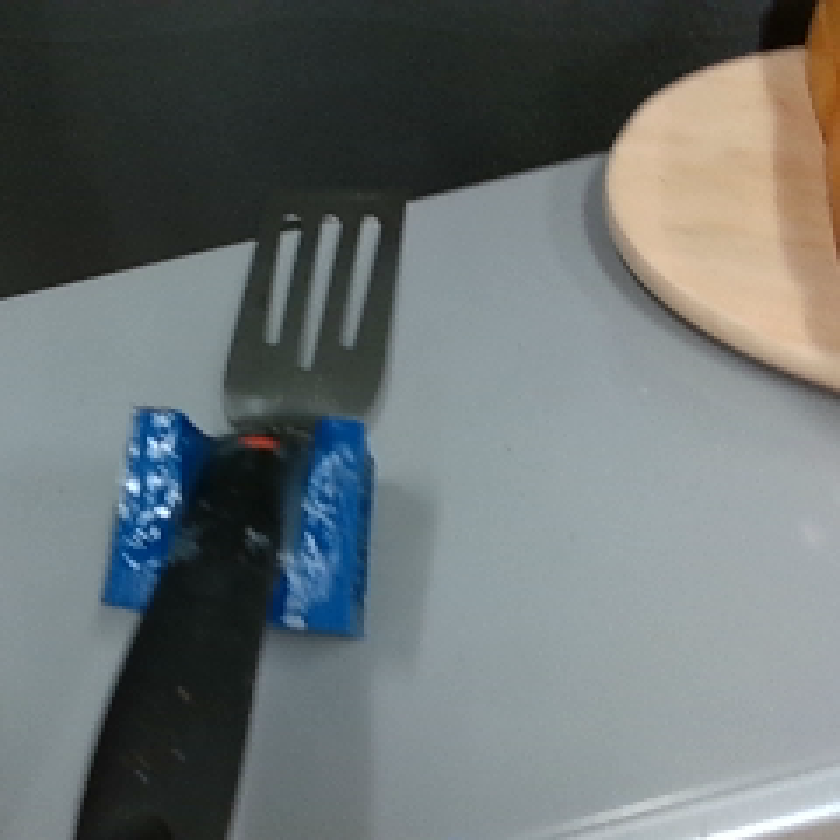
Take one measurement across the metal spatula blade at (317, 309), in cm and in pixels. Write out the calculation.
True span: about 4.2 cm
Edge pixels: (242, 300), (391, 318)
Span in the image = sqrt((391 - 242)^2 + (318 - 300)^2) = 150 px
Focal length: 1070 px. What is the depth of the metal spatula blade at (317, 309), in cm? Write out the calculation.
Depth = focal length * true span / span in the image = 1070 * 4.2 / 150 = 30.0 cm
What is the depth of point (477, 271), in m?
0.296
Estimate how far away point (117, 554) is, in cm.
21.3
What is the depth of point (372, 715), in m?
0.232
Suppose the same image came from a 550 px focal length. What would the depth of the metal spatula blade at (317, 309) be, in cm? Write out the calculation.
Depth = focal length * true span / span in the image = 550 * 4.2 / 150 = 15.4 cm
